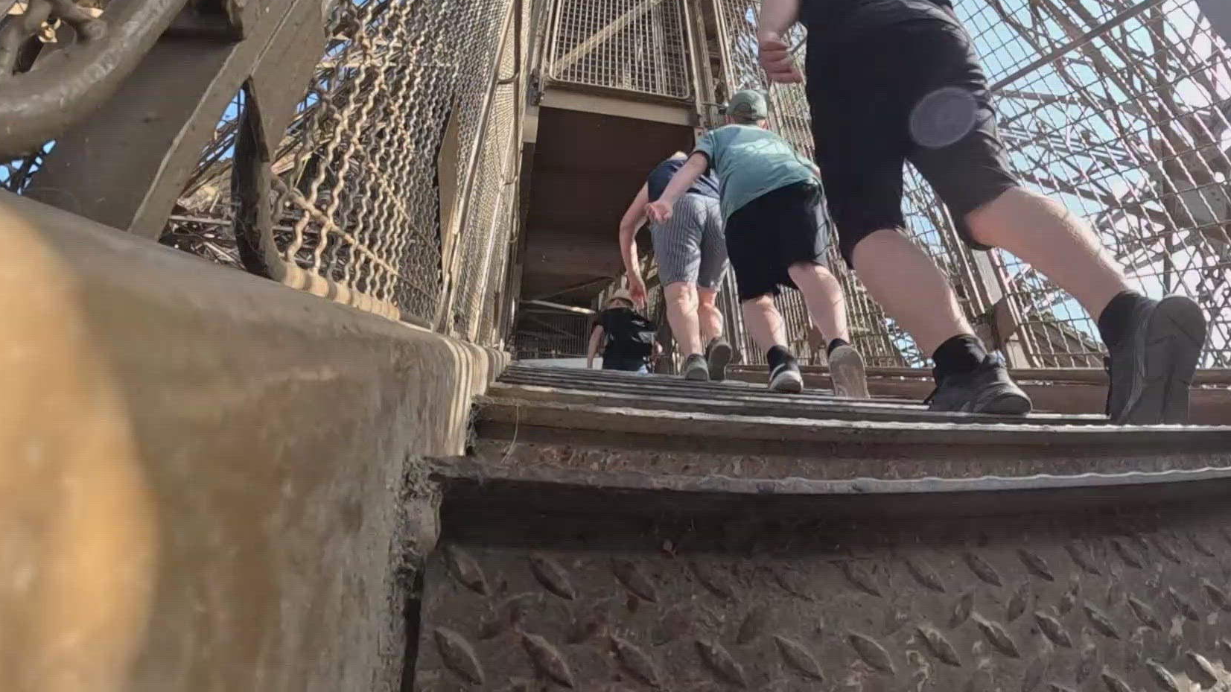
Comparing how far the black sneaker @ x=1156, y=363 and the black shorts @ x=904, y=125 are from the camera, the nearer is the black sneaker.
In camera coordinates, the metal step edge @ x=859, y=432 has a depth of 1.17 m.
The camera's distance to the surface at x=256, y=223 is greater than its distance to the surface at x=779, y=498 by 0.15 m.
Measured point to point, the man in black t-shirt @ x=963, y=157 and the metal step edge @ x=859, y=432 are 0.74 m apart.
